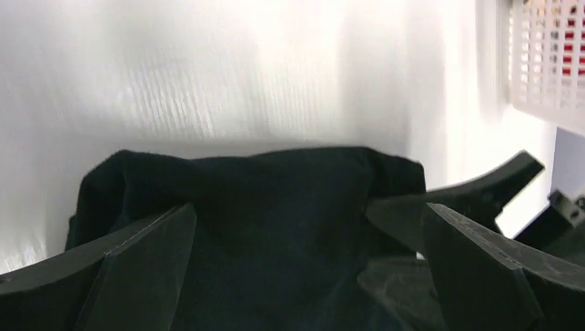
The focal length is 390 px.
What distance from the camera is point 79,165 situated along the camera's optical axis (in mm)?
162

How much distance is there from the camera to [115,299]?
9.2 cm

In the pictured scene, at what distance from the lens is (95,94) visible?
160 millimetres

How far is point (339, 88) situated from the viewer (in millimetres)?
246

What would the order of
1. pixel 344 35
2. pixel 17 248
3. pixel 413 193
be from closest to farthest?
pixel 17 248 < pixel 344 35 < pixel 413 193

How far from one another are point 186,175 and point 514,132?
0.41m

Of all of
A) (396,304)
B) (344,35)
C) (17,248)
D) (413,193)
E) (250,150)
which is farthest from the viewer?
(413,193)

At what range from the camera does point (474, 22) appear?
0.34 meters

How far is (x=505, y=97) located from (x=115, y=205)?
0.40 metres

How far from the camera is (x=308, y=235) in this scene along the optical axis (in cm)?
23.6

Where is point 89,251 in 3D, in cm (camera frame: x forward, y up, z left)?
(9.6, -2.0, 4.8)

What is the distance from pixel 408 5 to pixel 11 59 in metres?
0.24

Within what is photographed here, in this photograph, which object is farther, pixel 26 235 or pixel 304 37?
pixel 304 37

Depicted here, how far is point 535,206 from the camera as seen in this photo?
20.78 inches

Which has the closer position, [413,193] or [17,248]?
[17,248]

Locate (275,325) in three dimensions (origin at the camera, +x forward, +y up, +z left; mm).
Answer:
(223, -90, 9)

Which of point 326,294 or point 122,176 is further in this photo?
point 326,294

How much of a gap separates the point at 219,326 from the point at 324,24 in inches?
6.92

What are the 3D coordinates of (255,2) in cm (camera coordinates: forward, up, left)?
(19.7, 8.2, 1.8)

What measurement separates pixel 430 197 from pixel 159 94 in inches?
7.11

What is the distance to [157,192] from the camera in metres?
0.16

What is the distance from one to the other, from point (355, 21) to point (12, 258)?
8.37 inches

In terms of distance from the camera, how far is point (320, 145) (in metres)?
0.24
